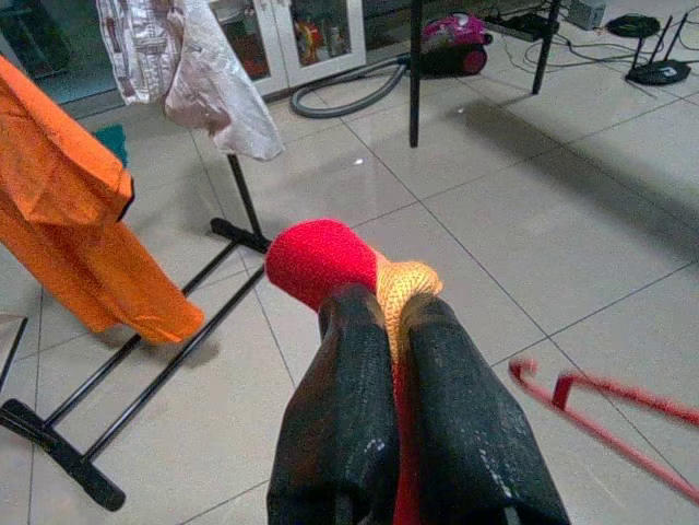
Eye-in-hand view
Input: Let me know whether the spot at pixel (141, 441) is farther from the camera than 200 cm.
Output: no
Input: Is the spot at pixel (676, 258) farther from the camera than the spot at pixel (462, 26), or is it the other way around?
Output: the spot at pixel (462, 26)
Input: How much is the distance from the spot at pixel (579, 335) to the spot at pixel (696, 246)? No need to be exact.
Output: 39 cm
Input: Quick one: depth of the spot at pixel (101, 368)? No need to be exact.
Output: 96 cm
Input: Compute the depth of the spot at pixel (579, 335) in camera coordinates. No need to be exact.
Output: 92 cm
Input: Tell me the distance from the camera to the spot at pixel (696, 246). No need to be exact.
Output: 103 cm
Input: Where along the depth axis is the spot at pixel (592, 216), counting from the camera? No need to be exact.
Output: 112 cm
